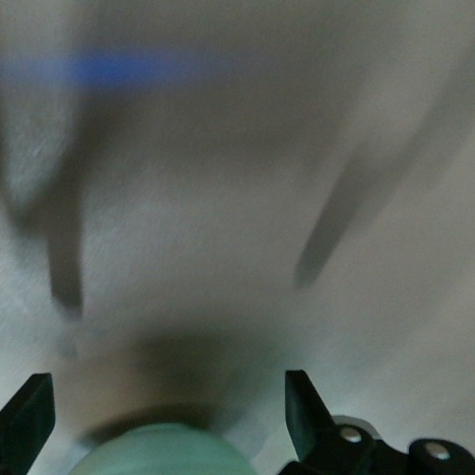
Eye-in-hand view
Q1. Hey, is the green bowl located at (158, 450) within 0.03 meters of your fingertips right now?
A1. No.

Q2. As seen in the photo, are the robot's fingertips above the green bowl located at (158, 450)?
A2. Yes.

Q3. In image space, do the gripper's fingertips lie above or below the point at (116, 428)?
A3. Above.

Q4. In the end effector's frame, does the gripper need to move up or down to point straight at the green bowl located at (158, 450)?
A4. Down.

